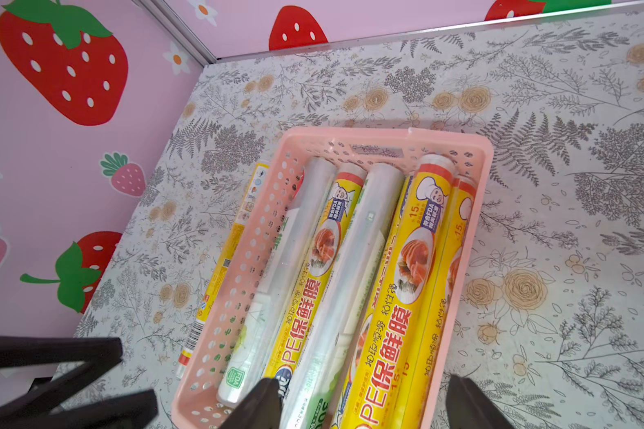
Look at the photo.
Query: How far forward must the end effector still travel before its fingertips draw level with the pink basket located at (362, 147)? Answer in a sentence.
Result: The pink basket located at (362, 147) lies ahead of the gripper tips, along the gripper axis, by 27.3 cm.
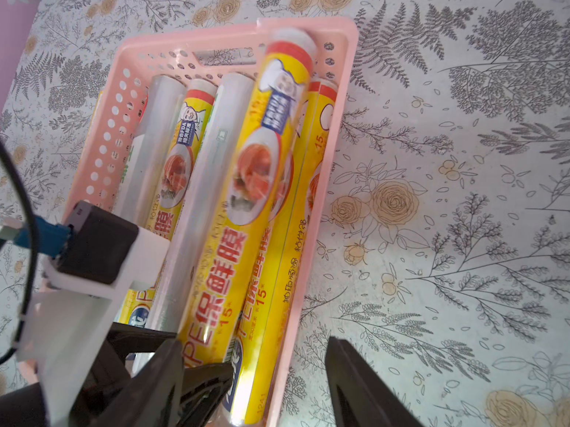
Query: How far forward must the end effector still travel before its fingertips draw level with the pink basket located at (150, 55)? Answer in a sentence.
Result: The pink basket located at (150, 55) lies ahead of the gripper tips, along the gripper axis, by 25.7 cm.
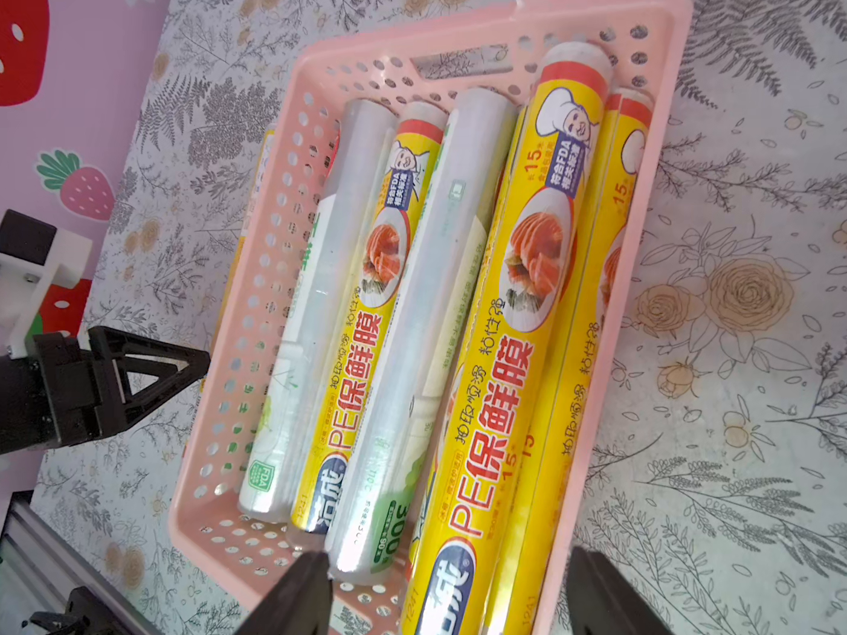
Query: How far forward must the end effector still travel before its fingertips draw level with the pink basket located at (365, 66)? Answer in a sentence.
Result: The pink basket located at (365, 66) lies ahead of the gripper tips, along the gripper axis, by 27.1 cm.
